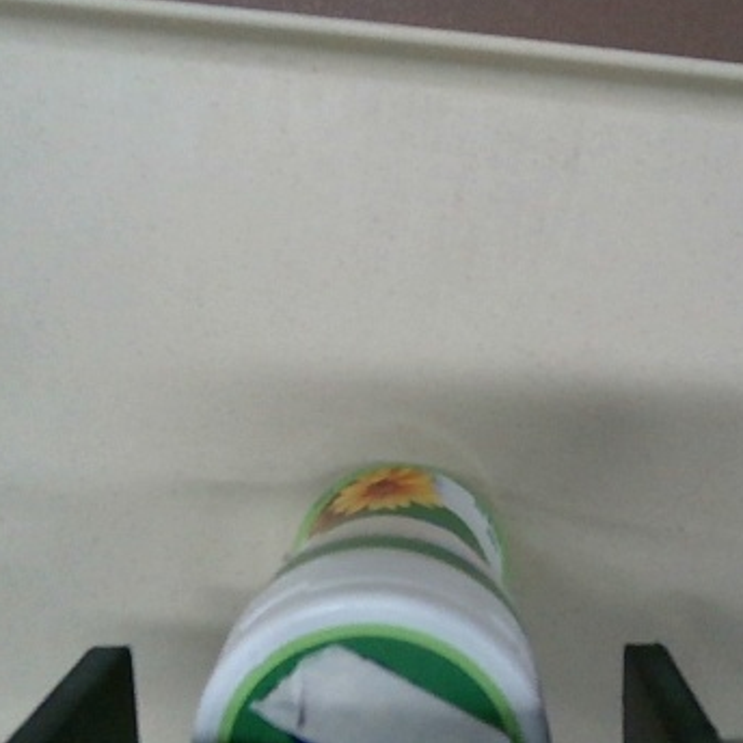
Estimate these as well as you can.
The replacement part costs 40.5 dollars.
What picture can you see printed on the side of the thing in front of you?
It shows a yellow-orange flower with a darker center, like a sunflower.
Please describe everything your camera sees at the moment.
A white container with green labels and a round lid stands on a plain off-white surface, with a torn whitish patch on the lid and a flower on its side. Dark gripper fingers show at the lower left and lower right, and soft shadows fall across the surface. Beyond the surface's raised edge at the top is a brownish area.
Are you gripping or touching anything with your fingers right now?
No, my two fingers look open, with empty space between each of them and anything else in view.
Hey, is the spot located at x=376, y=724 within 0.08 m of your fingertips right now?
Yes.
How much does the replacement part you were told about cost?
40.5 dollars
